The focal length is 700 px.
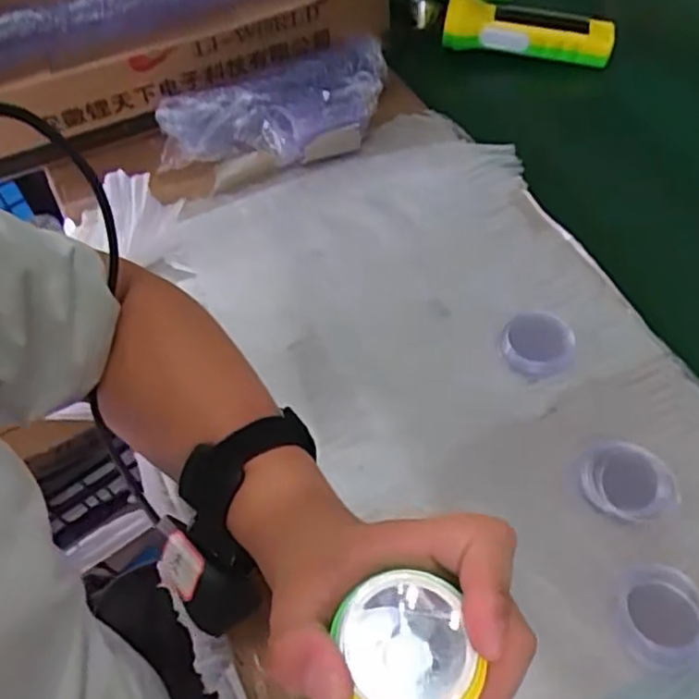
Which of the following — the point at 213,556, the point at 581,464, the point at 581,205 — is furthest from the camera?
the point at 581,205

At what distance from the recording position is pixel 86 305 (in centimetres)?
36.7

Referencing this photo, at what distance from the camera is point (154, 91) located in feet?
1.879

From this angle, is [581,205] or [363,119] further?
[581,205]

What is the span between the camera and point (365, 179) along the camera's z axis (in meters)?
0.579

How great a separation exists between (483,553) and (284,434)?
0.498 ft

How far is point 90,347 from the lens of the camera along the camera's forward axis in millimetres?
374

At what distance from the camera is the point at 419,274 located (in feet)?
1.694

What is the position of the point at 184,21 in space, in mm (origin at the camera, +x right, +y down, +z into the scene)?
(-135, -268, 571)

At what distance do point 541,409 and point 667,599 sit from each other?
5.13 inches

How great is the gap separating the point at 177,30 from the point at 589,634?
20.53 inches

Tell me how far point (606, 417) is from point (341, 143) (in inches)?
12.26

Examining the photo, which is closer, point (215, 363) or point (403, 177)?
point (215, 363)

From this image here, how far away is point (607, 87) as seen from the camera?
706 millimetres

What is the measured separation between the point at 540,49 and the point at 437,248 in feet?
0.807

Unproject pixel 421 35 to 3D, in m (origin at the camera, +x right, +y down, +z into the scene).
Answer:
(0.069, -0.303, 0.672)

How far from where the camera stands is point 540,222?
0.543m

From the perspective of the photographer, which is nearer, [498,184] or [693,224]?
[498,184]

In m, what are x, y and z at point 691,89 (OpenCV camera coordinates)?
(0.391, -0.298, 0.799)

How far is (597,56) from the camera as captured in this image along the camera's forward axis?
65.2 cm

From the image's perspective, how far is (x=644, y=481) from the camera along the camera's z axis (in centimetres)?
40.7

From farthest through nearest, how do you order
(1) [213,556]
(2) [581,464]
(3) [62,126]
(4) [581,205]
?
1. (4) [581,205]
2. (3) [62,126]
3. (2) [581,464]
4. (1) [213,556]

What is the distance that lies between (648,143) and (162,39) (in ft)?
1.920
